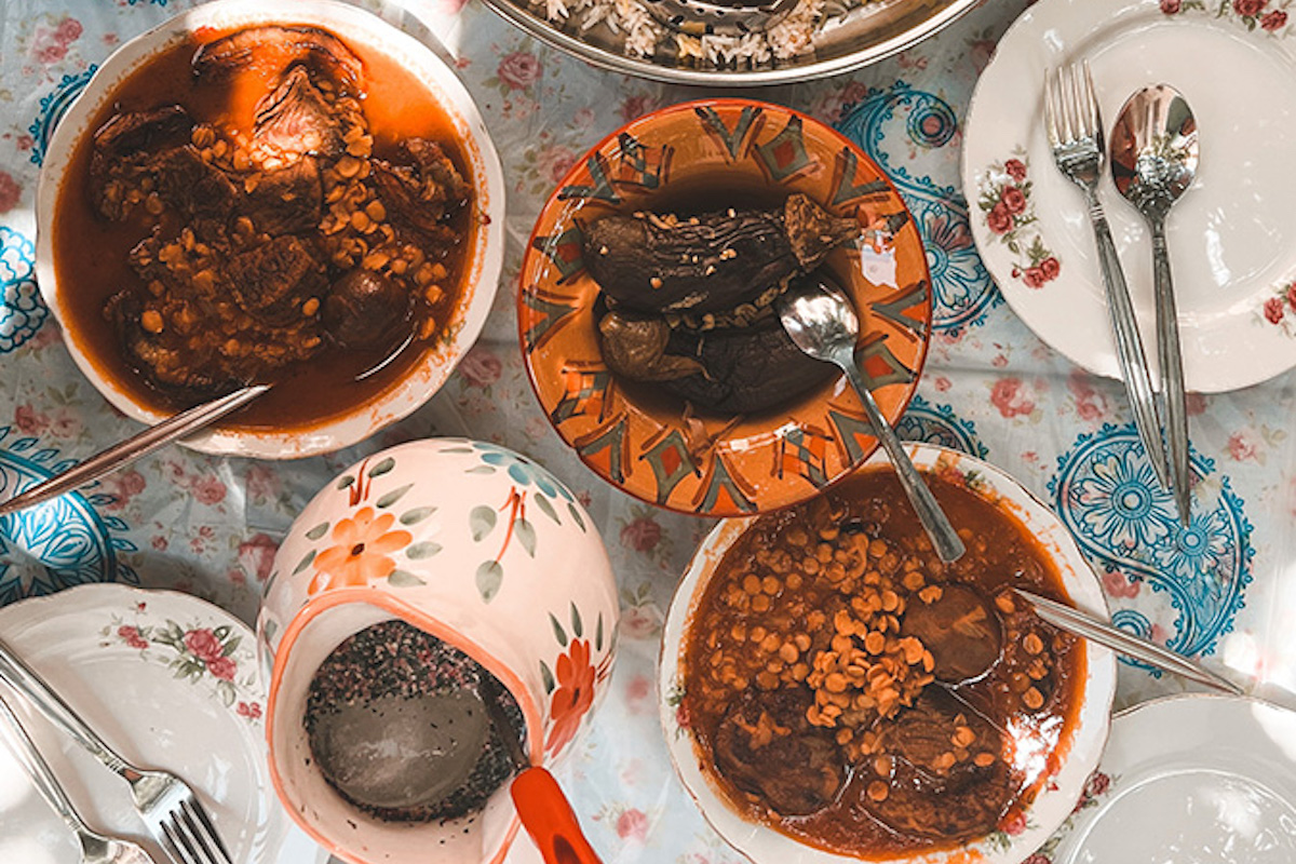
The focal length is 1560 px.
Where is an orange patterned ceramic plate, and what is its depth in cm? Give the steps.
Position in the image: (665, 426)
Endpoints: (665, 507), (782, 110)
Span in the image = √((782 - 665)² + (507 - 110)²) = 414 px
True span ≈ 17.8 cm
Depth = focal length · true span / span in the image = 1560 · 17.8 / 414 = 67.1 cm
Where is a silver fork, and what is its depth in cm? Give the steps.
Position in the image: (1083, 174)
Endpoints: (1061, 69), (1165, 485)
Span in the image = √((1165 - 1061)² + (485 - 69)²) = 429 px
True span ≈ 20.0 cm
Depth = focal length · true span / span in the image = 1560 · 20.0 / 429 = 72.7 cm
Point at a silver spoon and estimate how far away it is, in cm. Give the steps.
Position in the image: (1153, 193)
Endpoints: (1149, 89), (1185, 524)
Span in the image = √((1185 - 1149)² + (524 - 89)²) = 436 px
True span ≈ 20.4 cm
Depth = focal length · true span / span in the image = 1560 · 20.4 / 436 = 73.0 cm
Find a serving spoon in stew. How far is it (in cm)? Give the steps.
Position in the image: (837, 343)
Endpoints: (798, 284), (957, 558)
Span in the image = √((957 - 798)² + (558 - 284)²) = 317 px
True span ≈ 13.8 cm
Depth = focal length · true span / span in the image = 1560 · 13.8 / 317 = 67.9 cm
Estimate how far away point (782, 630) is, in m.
0.747
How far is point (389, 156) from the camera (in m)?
0.711
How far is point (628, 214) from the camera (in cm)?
67.2
